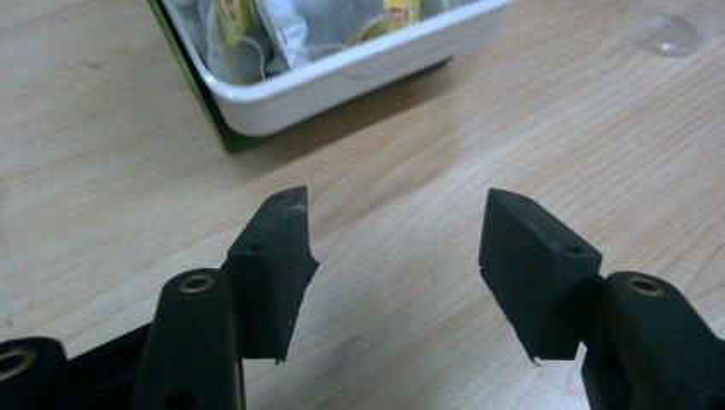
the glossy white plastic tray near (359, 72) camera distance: 5 inches.
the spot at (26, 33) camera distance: 9 inches.
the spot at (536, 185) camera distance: 7 inches.
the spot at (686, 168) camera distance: 7 inches.
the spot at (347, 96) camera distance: 6 inches.
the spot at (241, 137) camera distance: 7 inches.
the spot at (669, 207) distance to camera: 7 inches.
